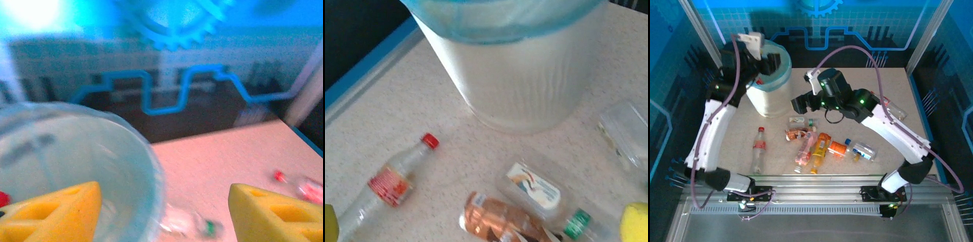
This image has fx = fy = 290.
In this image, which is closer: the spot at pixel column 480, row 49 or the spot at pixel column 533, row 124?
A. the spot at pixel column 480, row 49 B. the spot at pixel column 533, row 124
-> A
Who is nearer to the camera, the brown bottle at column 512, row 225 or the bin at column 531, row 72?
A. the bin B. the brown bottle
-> A
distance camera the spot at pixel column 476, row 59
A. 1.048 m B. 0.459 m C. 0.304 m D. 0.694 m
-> C
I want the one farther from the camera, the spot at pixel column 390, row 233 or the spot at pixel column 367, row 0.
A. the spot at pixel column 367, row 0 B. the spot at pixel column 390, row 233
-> A
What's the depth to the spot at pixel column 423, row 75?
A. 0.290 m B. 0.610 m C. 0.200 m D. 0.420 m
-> B
